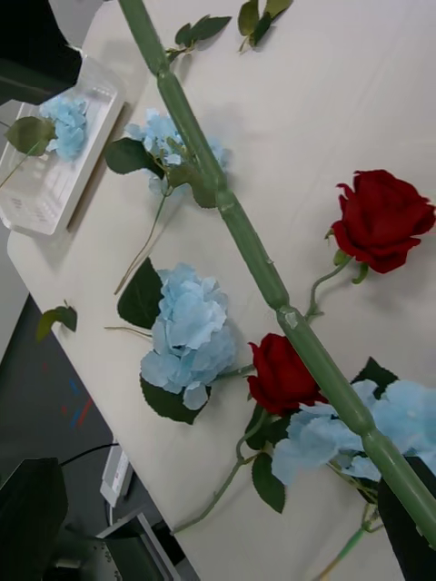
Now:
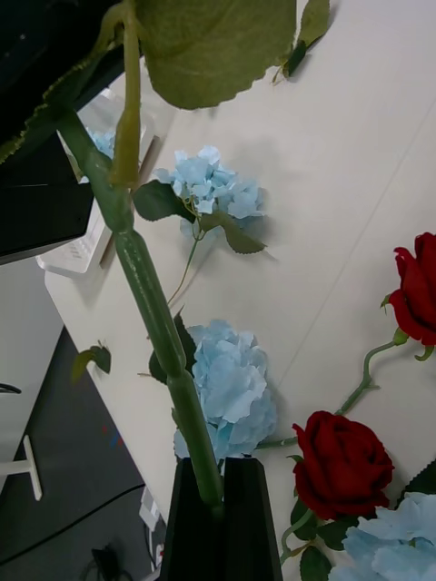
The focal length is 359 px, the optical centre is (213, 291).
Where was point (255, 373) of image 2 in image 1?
[216, 308]
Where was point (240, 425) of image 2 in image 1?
[201, 352]
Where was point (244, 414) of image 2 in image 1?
[206, 340]
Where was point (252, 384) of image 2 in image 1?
[213, 317]
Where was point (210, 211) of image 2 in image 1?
[178, 162]
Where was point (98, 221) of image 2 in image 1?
[66, 187]
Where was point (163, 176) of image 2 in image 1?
[135, 132]
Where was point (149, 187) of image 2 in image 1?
[120, 144]
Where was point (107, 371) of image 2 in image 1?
[73, 330]
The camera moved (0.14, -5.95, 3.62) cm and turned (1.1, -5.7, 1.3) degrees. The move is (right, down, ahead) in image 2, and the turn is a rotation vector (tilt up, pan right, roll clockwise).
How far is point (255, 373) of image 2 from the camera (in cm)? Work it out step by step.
Same point in image 1: (216, 308)
Lens distortion: small
Corrected for the turn = (216, 308) rotated by (-1.1, 5.7, -1.3) degrees = (252, 315)
Disparity in y = 315 - 373 = -58 px
Pixels from centre = 315 - 291 = 24 px
Depth = (focal length * move down - pixels from centre * move ahead) / disparity = (359 * (-5.95) - 24 * 3.62) / (-58) = (-2136.05 - 86.88) / (-58) = -2222.93 / (-58) = 38.3 cm
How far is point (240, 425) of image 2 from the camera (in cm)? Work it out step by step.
Same point in image 1: (201, 352)
Lens distortion: small
Corrected for the turn = (201, 352) rotated by (-1.1, 5.7, -1.3) degrees = (238, 359)
Disparity in y = 359 - 425 = -66 px
Pixels from centre = 359 - 291 = 68 px
Depth = (focal length * move down - pixels from centre * move ahead) / disparity = (359 * (-5.95) - 68 * 3.62) / (-66) = (-2136.05 - 246.16) / (-66) = -2382.21 / (-66) = 36.1 cm
